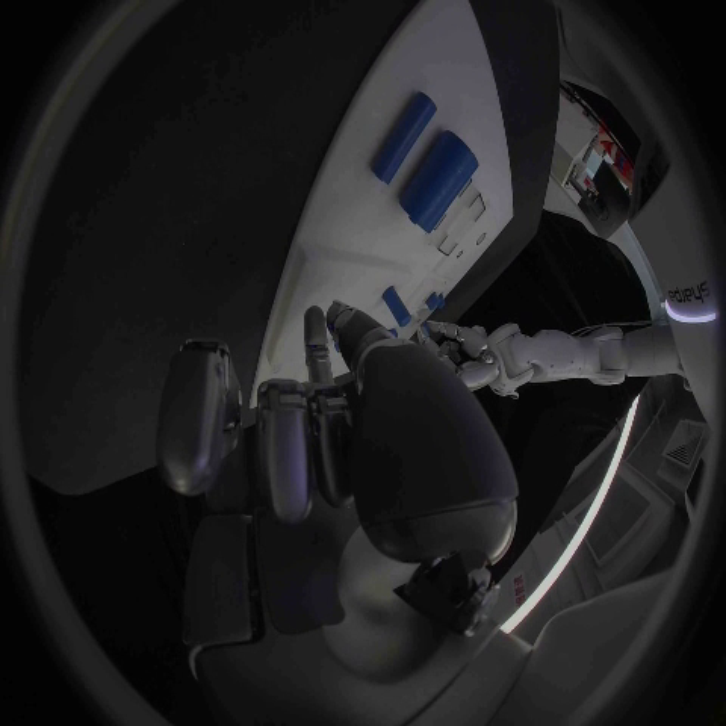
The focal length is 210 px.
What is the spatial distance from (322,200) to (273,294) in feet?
0.232

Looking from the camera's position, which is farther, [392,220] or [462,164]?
[392,220]

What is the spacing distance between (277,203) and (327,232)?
40mm

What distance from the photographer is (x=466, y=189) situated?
0.148 m

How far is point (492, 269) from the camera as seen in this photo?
1.686ft

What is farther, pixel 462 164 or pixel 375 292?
pixel 375 292

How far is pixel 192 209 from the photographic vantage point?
71 millimetres

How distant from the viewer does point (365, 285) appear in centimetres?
18.5

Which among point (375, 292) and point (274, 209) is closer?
point (274, 209)

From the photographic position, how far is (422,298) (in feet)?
1.093

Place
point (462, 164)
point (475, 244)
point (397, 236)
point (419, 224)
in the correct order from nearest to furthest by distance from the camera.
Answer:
point (462, 164) → point (419, 224) → point (397, 236) → point (475, 244)

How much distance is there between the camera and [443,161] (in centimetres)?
10.4

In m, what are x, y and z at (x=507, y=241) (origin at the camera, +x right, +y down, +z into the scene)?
(0.372, -0.243, 0.394)

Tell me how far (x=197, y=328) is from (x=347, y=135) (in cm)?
14.3

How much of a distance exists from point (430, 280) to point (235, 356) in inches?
10.87

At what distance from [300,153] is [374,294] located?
13.7cm

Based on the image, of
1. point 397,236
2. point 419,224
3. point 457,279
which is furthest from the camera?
point 457,279

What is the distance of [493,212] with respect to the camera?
0.777ft

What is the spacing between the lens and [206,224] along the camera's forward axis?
8.1 centimetres

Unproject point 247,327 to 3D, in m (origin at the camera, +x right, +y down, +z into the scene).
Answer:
(-0.094, -0.024, 0.156)

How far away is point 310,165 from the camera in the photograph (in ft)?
0.306

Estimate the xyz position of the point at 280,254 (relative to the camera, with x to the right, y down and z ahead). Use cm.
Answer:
(-5.4, -6.0, 12.8)

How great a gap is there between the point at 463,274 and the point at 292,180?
0.383 m
